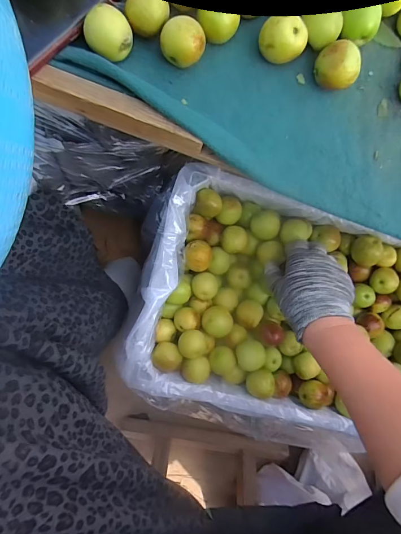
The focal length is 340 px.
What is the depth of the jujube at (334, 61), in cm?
29.3
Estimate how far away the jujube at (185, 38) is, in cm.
28.0
